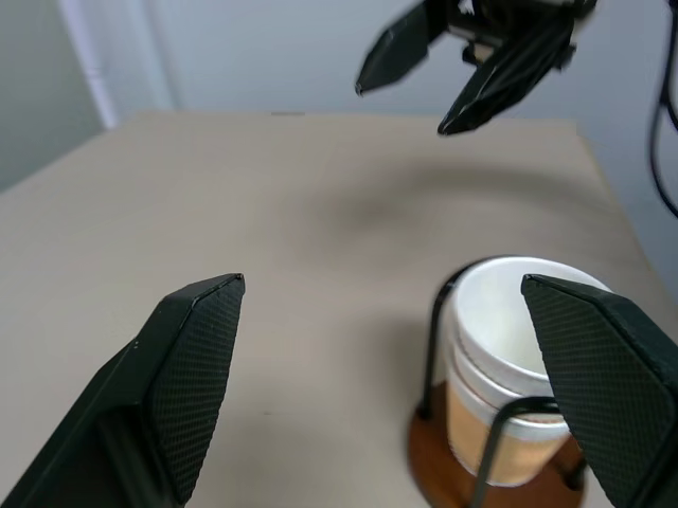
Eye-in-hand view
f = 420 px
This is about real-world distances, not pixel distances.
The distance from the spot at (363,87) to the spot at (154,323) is 16 centimetres.
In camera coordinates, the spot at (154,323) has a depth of 7 centimetres.
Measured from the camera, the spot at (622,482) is 7 centimetres away.
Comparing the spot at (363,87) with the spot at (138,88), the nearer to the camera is the spot at (363,87).
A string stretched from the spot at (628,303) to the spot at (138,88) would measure 104 centimetres.
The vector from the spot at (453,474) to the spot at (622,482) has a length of 20 centimetres.
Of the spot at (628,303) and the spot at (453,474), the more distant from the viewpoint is the spot at (453,474).
